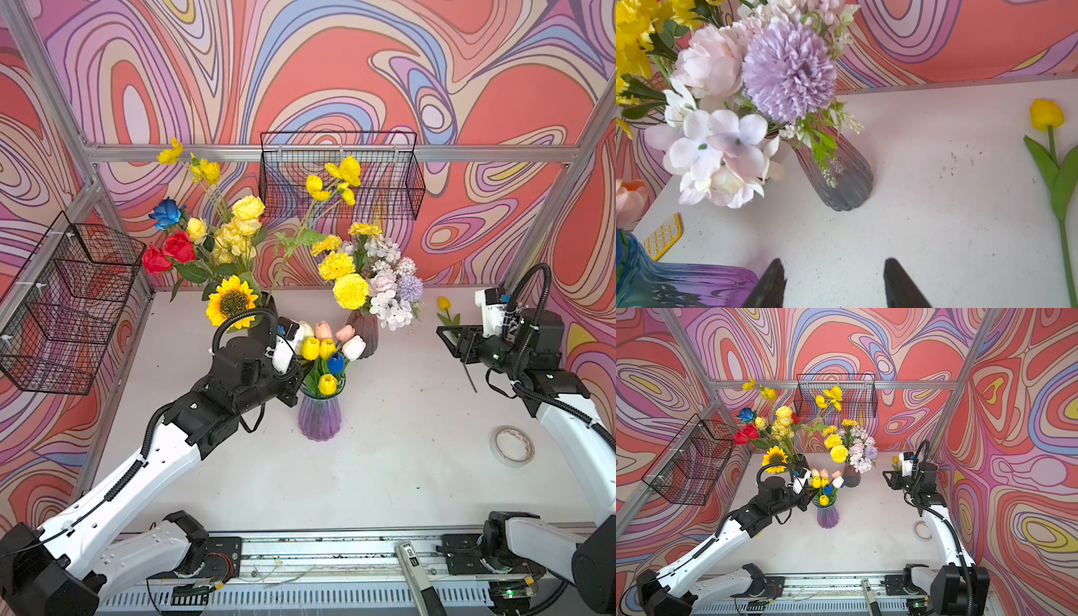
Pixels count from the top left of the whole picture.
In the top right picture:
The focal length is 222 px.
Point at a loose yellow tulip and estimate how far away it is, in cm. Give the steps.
Position in the image: (1046, 114)
Edge pixels: (1043, 99), (1049, 126)
Span in pixels = √((1049 - 1043)² + (126 - 99)²) = 28 px
Real span ≈ 3.9 cm
Depth = focal length · real span / span in pixels = 222 · 3.9 / 28 = 30.9 cm
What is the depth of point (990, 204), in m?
0.309
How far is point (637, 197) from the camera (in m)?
0.195
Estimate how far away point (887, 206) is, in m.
0.370
